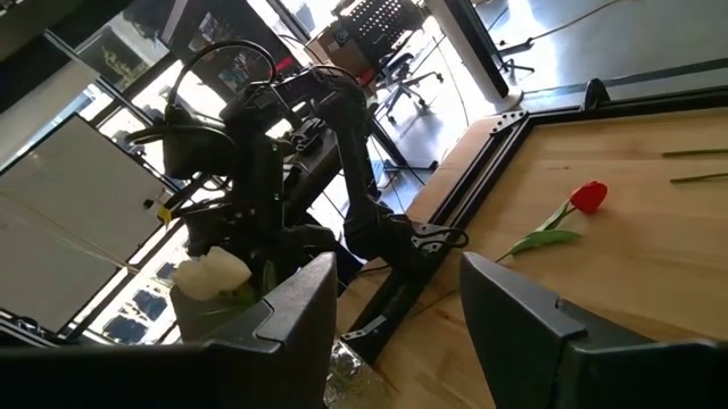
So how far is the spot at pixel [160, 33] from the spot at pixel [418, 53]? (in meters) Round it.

2.84 m

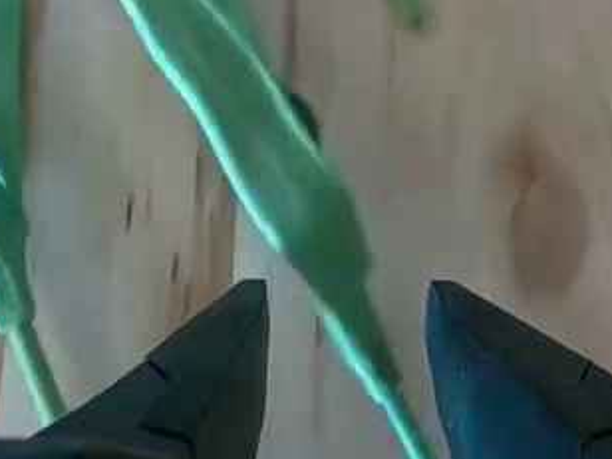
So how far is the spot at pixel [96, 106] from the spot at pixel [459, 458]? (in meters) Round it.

0.10 m

